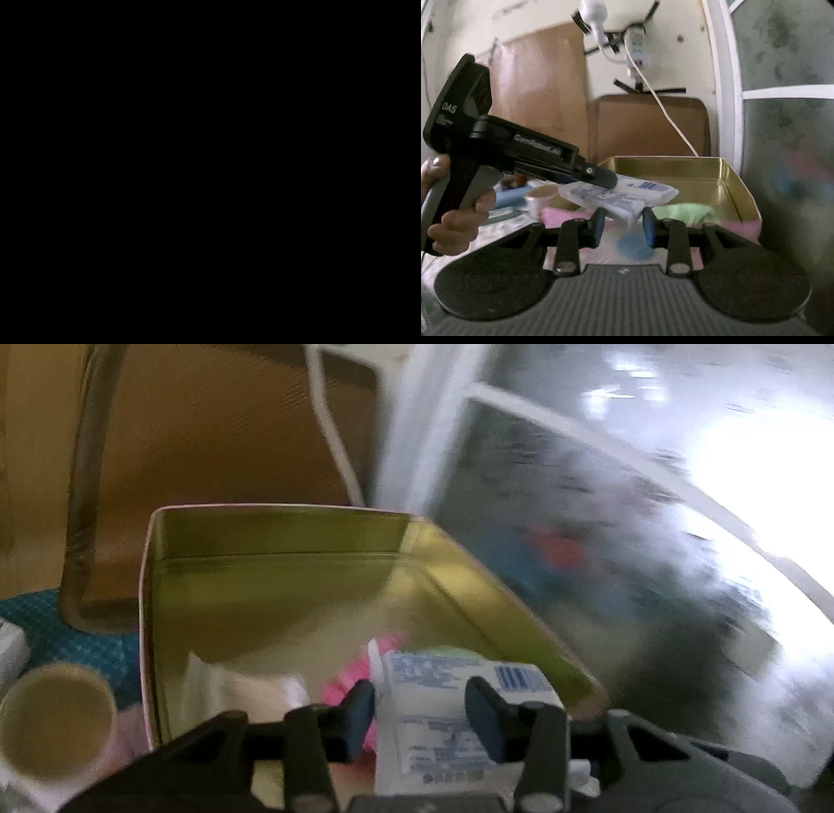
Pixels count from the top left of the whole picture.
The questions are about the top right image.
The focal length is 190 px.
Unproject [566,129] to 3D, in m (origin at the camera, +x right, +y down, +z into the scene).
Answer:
(-0.179, -0.109, 0.573)

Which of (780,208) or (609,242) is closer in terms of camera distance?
(609,242)

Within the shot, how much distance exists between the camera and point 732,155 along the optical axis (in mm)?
514

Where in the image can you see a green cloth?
(682,212)

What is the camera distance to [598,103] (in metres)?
0.537

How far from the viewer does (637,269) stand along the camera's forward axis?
0.174ft

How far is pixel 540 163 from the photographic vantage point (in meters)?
0.136

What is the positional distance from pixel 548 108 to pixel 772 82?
627 millimetres

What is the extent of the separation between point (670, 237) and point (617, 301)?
42 mm

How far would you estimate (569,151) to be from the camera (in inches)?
5.73

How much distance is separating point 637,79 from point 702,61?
0.216 m

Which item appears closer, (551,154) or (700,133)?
(551,154)

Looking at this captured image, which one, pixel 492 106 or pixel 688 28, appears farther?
pixel 492 106

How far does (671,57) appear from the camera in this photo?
50.0 centimetres

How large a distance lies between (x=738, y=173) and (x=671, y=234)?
52.7 centimetres

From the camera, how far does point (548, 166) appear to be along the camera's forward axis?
5.46 inches

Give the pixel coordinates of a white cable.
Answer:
[667,115]

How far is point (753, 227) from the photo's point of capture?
0.516 ft

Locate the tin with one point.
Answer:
(739, 186)

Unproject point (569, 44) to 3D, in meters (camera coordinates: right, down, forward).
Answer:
(-0.172, -0.381, 0.502)
